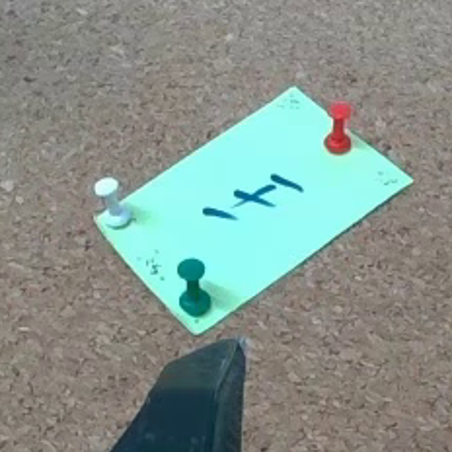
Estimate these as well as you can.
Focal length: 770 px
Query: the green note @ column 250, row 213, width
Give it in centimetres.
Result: ~6.4 centimetres
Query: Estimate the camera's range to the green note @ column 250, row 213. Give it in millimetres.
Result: ~206 millimetres
